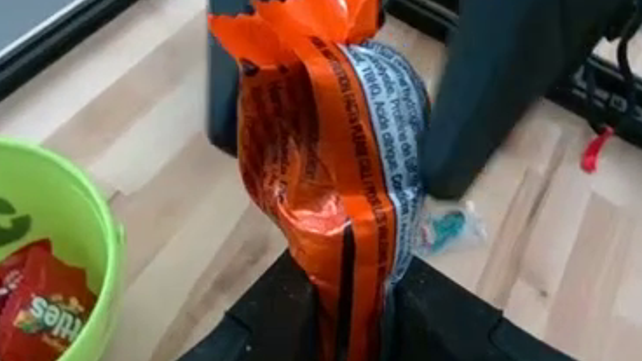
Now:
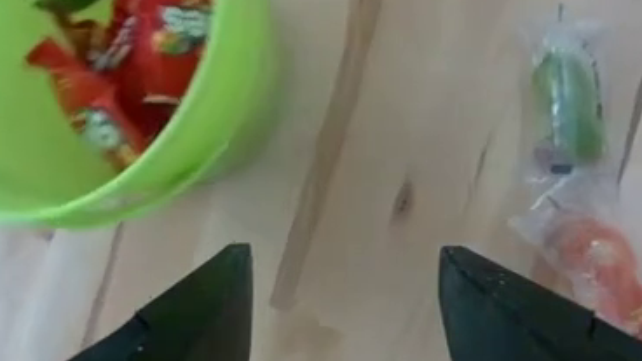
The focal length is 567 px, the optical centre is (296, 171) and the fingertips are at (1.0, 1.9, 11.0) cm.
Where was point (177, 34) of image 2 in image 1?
[35, 318]
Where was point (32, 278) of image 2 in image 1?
out of view
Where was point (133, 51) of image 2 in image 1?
out of view
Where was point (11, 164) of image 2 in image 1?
out of view
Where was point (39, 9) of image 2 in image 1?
out of view
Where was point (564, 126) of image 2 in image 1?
out of view
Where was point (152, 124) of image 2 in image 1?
out of view
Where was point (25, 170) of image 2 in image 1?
out of view
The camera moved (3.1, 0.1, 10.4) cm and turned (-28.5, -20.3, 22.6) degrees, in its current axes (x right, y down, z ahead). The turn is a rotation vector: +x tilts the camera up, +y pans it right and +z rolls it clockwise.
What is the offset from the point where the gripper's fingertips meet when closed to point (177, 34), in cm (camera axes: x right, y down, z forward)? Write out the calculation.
In image 1: (35, 318)
Lens distortion: small
With the camera's turn undone = (35, 318) rotated by (28.5, 20.3, -22.6) degrees = (269, 77)
Shift in x = 269 - 177 = 92 px
Pixels from centre = 269 - 296 = -27 px
Depth = (focal length * move right - pixels from centre * move ahead) / shift = (567 * 3.1 - (-27) * 10.4) / 92 = (1757.7 - (-280.8)) / 92 = 2038.5 / 92 = 22.2 cm
Right of the camera = (x - centre x) * depth / focal length = (177 - 296) * 22.2 / 567 = -4.7 cm
Down from the camera = (y - centre y) * depth / focal length = (34 - 171) * 22.2 / 567 = -5.4 cm
Offset = (right, down, depth) - fingertips = (-4.7, -5.4, 22.2) - (1.0, 1.9, 11.0) = (-5.7, -7.3, 11.2) cm
Between the fingers? no
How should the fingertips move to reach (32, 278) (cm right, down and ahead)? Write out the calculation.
In image 1: out of view, so can't triangulate
Depth by eye ≈ 31.6 cm
Right of the camera = (x - centre x) * depth / focal length = (32 - 296) * 31.6 / 567 = -14.7 cm
Down from the camera = (y - centre y) * depth / focal length = (278 - 171) * 31.6 / 567 = 6.0 cm
Offset = (right, down, depth) - fingertips = (-14.7, 6.0, 31.6) - (1.0, 1.9, 11.0) = (-15.7, 4.1, 20.6) cm
Between the fingers? no
